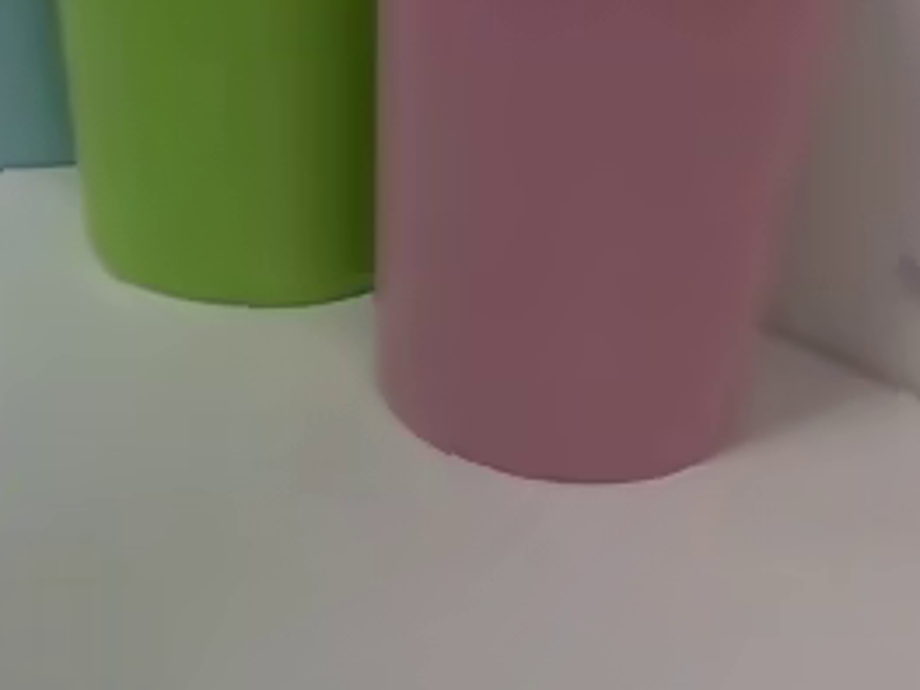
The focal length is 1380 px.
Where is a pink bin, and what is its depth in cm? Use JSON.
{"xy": [603, 29], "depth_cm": 39.8}
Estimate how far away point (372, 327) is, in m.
0.566
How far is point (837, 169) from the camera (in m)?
0.565
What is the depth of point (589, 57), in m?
0.404
